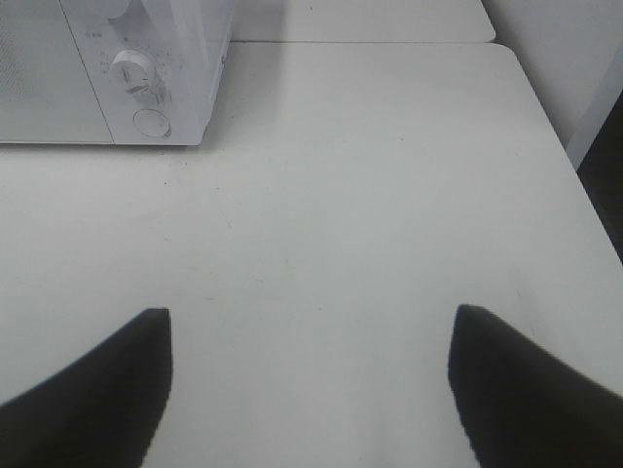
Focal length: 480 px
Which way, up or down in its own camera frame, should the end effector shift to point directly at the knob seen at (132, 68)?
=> Up, in the camera frame.
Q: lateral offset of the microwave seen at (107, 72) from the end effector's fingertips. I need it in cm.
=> Roughly 18.2 cm left.
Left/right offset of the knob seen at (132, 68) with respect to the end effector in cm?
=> Close to 15.1 cm left.
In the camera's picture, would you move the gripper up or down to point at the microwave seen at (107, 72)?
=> Needs to go up.
